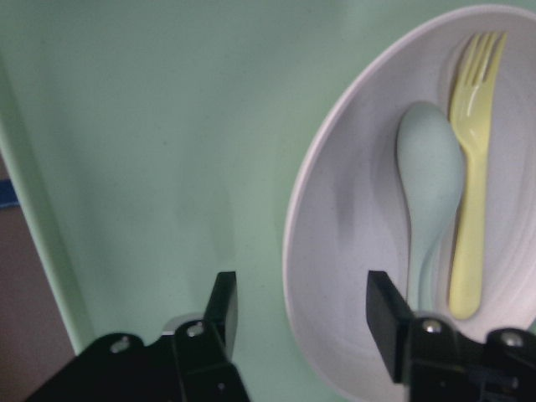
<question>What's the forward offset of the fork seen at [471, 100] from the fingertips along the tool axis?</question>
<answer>I'd say 5.6 cm.</answer>
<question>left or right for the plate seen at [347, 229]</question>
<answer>Right.</answer>
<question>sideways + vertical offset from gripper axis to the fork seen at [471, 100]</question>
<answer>Move 8.6 cm to the right and 7.9 cm up.</answer>
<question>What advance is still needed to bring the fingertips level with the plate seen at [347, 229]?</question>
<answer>Around 3.9 cm to go.</answer>
